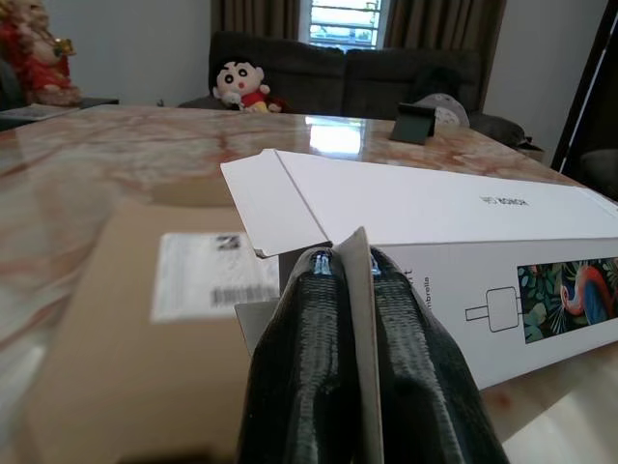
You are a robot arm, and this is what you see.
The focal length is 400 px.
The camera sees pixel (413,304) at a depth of 7 centimetres.
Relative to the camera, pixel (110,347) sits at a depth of 19 centimetres.
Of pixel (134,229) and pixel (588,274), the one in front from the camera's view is pixel (588,274).
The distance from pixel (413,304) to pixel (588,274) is 18 centimetres.
